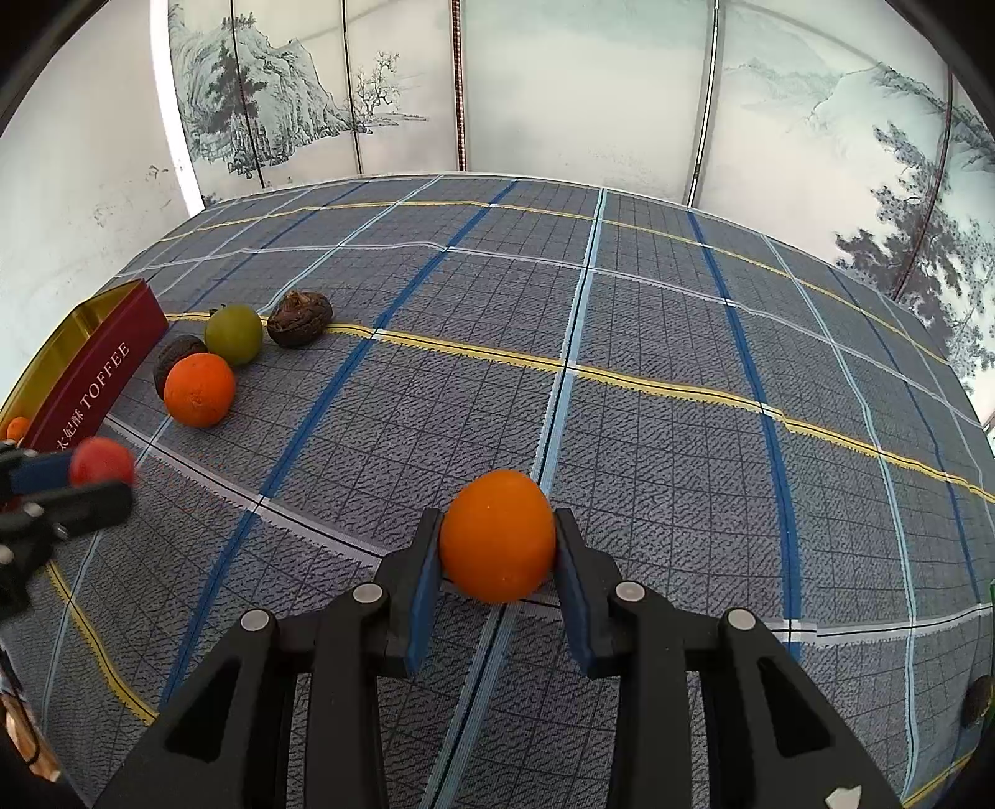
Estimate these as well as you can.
Input: Should a centred tool travel towards or away from the left side of the frame to grab the dark fruit at <302, 315>?
Output: towards
Input: Where should a robot be, left or right of the round green fruit at <233, 335>, to pull it away from the side edge of the picture it's nearest?
Output: right
Input: With y measured upward from the image's bottom edge, is the y of the round green fruit at <233, 335> less than the y of the orange fruit at <499, 529>?
Output: no
Input: Seen by the camera, which item is not farther left, the round green fruit at <233, 335> or the orange fruit at <499, 529>?
Output: the orange fruit
Input: If a box is put right beside the orange fruit at <499, 529> on its left-hand side in the picture, is it horizontally closer to the dark fruit at <302, 315> than the orange fruit at <499, 529> is?
Output: yes
Input: If each object's y is its pixel distance from the top edge of the image, which is nearer zero, the orange fruit at <499, 529> or the dark fruit at <302, 315>?
Output: the dark fruit
